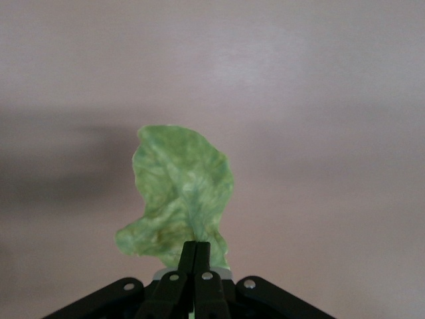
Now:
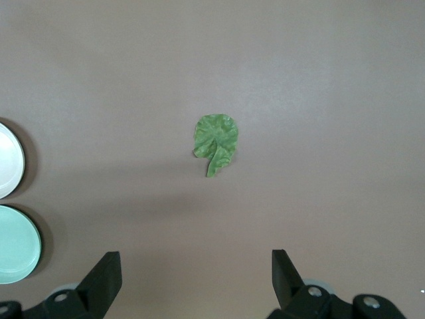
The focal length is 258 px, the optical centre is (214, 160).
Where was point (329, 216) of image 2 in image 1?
[382, 225]
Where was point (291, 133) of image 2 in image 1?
[358, 119]
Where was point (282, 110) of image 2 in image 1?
[353, 86]
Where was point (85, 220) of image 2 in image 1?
[44, 243]
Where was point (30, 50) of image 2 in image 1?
out of view
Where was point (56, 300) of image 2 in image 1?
on the gripper
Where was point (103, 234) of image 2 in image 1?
[76, 261]
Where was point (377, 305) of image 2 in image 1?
on the gripper
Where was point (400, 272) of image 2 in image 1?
out of view
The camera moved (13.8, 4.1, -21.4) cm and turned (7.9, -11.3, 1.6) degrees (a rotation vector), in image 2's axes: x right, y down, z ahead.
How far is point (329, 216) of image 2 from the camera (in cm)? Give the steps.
Match in image 1: (382, 225)
Lens distortion: small
Without the rotation = (382, 225) rotated by (-7.9, 11.3, -1.6) degrees = (481, 274)
Shift in x = 481 − 329 = 152 px
Pixels from centre = 481 − 214 = 267 px
Depth = (focal length × move right − pixels from centre × move ahead) ÷ shift = (258 × 13.8 − 267 × (-21.4)) ÷ 152 = (3560.4 − (-5713.8)) ÷ 152 = 9274.2 ÷ 152 = 61.0 cm
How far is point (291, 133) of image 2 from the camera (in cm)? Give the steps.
Match in image 1: (358, 119)
Lens distortion: small
Without the rotation = (358, 119) rotated by (-7.9, 11.3, -1.6) degrees = (430, 146)
Shift in x = 430 − 291 = 139 px
Pixels from centre = 430 − 214 = 216 px
Depth = (focal length × move right − pixels from centre × move ahead) ÷ shift = (258 × 13.8 − 216 × (-21.4)) ÷ 139 = (3560.4 − (-4622.4)) ÷ 139 = 8182.8 ÷ 139 = 58.9 cm
